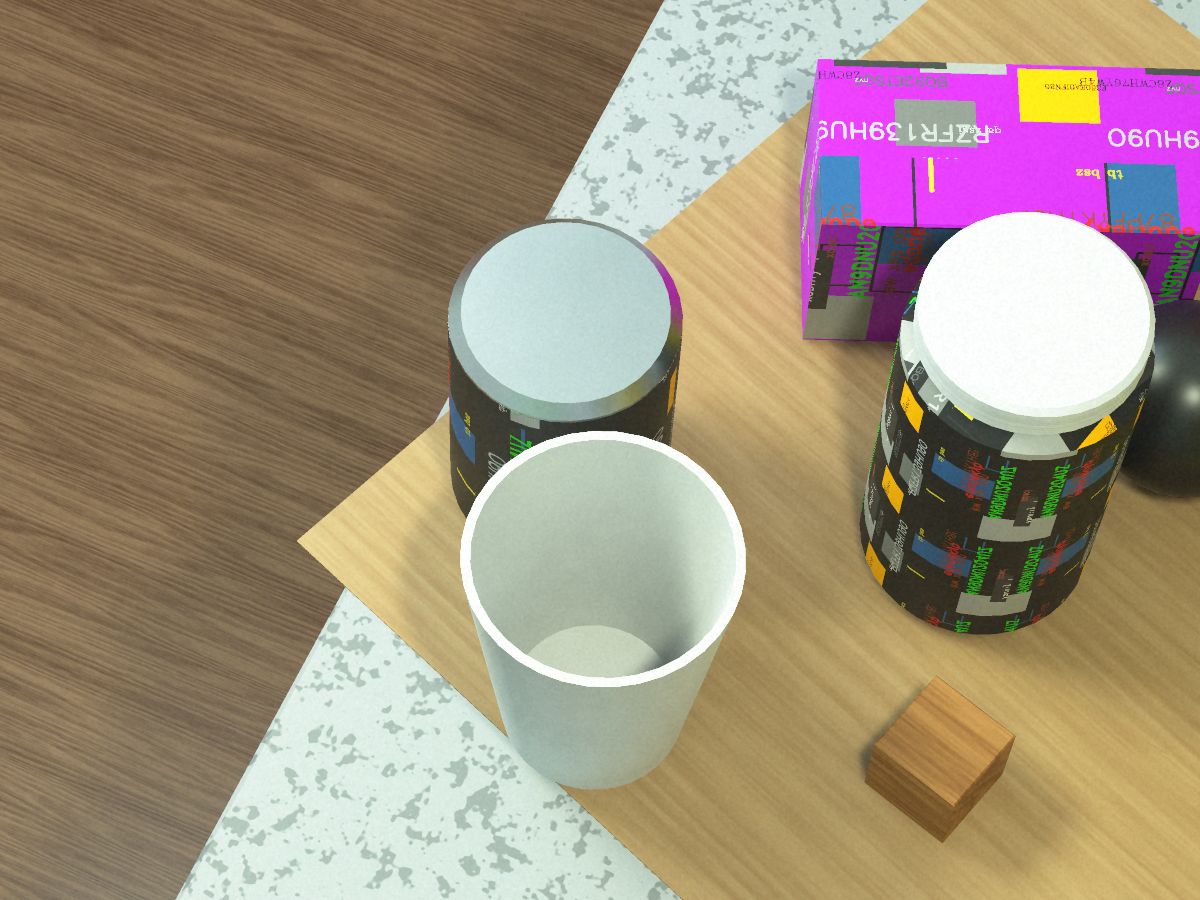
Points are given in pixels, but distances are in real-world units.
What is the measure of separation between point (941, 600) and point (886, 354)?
0.111 m

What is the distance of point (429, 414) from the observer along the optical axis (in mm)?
1892

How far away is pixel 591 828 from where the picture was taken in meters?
1.091

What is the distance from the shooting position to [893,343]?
118.0 centimetres

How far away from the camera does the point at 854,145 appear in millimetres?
1126

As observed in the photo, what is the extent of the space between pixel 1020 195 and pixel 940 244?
1.22 inches

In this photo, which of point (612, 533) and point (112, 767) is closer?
point (612, 533)

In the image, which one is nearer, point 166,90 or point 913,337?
point 913,337

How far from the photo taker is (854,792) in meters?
1.099

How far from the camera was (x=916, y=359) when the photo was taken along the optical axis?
1.020 m

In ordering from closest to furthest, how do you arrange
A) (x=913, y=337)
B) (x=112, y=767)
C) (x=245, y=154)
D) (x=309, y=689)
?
(x=913, y=337)
(x=309, y=689)
(x=112, y=767)
(x=245, y=154)

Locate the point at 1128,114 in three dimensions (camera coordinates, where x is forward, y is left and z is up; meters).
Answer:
(1.136, -0.179, 0.113)

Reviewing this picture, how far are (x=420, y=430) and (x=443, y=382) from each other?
0.110 feet

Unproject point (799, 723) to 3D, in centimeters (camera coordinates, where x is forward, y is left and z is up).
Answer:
(111.0, -6.6, -9.0)

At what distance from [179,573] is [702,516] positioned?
0.845m

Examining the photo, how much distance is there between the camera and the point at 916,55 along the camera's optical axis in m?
1.238

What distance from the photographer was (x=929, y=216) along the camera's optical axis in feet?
3.654
